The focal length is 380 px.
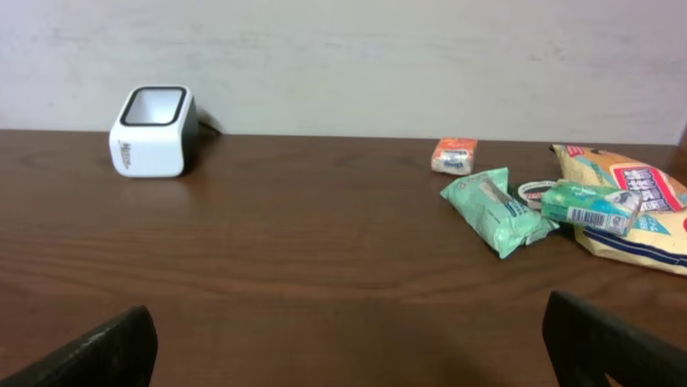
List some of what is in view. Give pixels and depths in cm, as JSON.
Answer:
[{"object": "yellow-and-white bag", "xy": [657, 209], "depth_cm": 37.8}, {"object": "small orange packet", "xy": [453, 156], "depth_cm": 50.2}, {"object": "teal pouch", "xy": [498, 211], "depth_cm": 37.7}]

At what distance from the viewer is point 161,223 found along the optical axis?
0.41m

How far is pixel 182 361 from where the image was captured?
0.27 m

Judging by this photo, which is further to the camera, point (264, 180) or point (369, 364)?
point (264, 180)

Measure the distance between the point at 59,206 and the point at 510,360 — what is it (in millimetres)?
483

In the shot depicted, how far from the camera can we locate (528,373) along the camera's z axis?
0.26 metres

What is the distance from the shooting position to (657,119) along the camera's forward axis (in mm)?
598

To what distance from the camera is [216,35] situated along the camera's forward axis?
54.0cm

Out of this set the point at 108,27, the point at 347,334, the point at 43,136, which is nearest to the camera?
the point at 347,334

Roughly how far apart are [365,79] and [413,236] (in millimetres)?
280

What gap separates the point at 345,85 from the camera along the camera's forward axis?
575mm

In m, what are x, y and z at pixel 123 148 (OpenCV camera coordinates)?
(-0.269, -0.055, 0.462)

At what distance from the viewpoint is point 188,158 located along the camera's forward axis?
50.8 centimetres

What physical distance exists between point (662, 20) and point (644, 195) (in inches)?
11.96

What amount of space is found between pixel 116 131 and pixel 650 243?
584 mm

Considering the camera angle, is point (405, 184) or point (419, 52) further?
point (419, 52)

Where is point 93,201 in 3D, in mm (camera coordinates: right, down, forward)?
(-292, 9, 439)

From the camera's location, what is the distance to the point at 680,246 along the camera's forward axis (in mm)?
344
